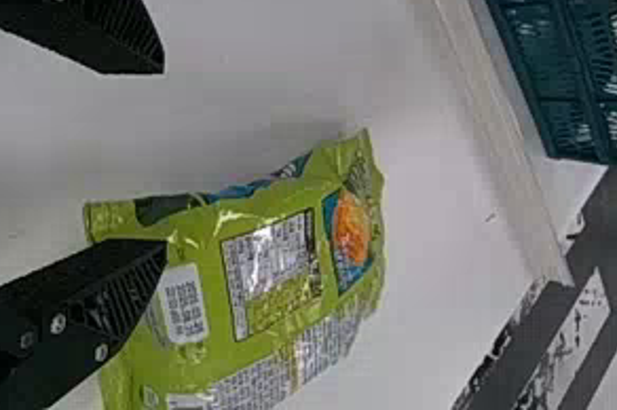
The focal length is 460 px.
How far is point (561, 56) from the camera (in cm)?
44.8
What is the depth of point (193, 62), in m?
0.295
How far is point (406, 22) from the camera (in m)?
0.399
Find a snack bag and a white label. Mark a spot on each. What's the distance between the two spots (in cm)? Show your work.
Snack bag: pixel (271, 286), depth: about 27.1 cm
White label: pixel (180, 290), depth: about 24.2 cm
Gap across the image: about 4.5 cm
Depth gap = 27.1 - 24.2 = 2.9 cm
Distance = sqrt(gap across the image^2 + depth gap^2) = sqrt(4.5^2 + 2.9^2) = 5.4 cm
